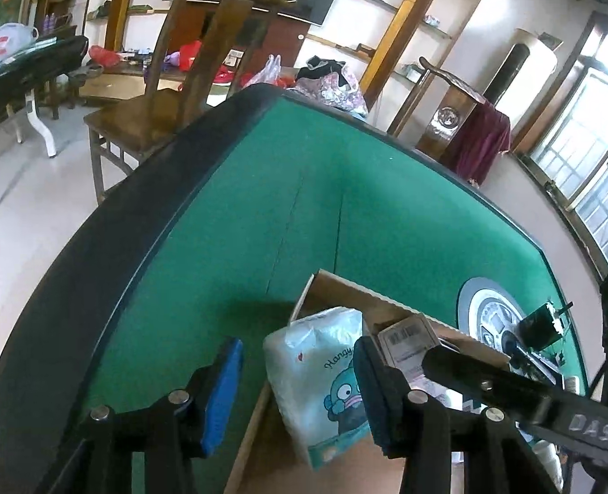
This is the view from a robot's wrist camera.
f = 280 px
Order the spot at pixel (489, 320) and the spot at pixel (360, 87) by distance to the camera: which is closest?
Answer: the spot at pixel (489, 320)
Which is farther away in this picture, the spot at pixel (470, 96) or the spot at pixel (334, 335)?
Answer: the spot at pixel (470, 96)
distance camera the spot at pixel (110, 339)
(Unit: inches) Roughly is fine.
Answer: 5 inches
